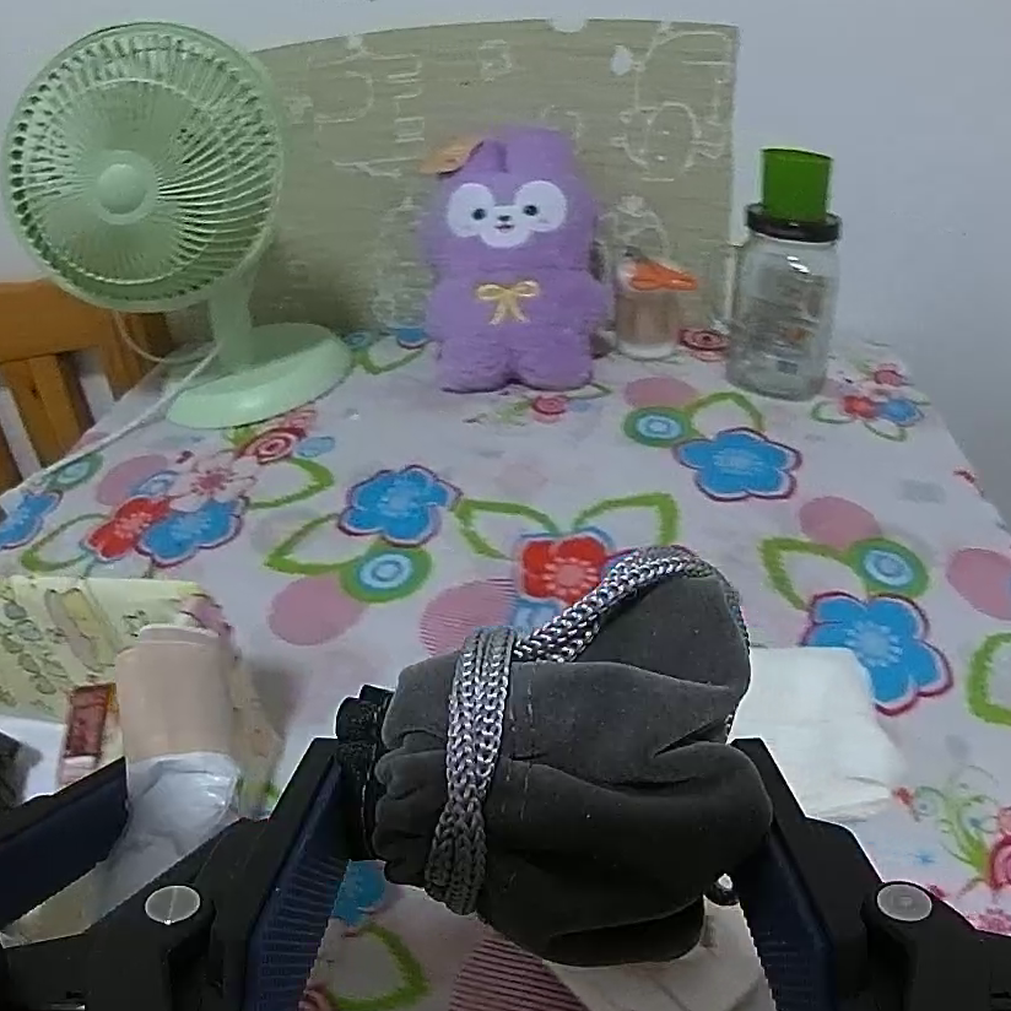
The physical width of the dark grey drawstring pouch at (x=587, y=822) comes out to 0.049 metres.
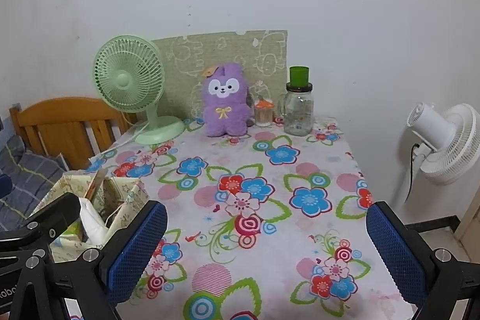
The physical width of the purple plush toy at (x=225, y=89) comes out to 0.125 metres.
